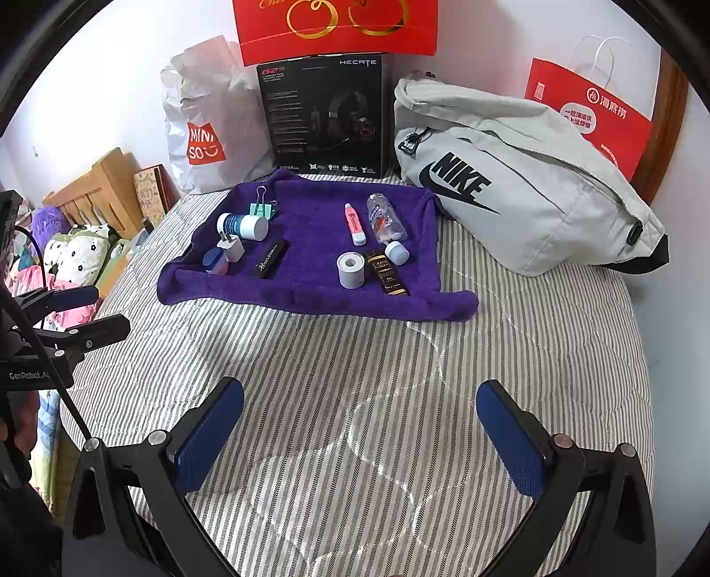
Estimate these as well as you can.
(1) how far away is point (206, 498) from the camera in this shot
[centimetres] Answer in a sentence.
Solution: It's 18.2 centimeters away.
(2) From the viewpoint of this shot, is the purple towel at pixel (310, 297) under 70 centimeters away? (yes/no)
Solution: Yes.
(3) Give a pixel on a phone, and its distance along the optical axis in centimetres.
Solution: I don't see the phone anywhere in the frame.
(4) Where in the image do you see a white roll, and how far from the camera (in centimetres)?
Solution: (351, 270), 29.1 centimeters
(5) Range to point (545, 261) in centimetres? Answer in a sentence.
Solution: The camera is 28.7 centimeters from point (545, 261).
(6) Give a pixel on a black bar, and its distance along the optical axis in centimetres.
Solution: (269, 258), 33.2 centimeters
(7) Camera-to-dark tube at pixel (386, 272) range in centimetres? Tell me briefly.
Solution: 31.2 centimeters from the camera.
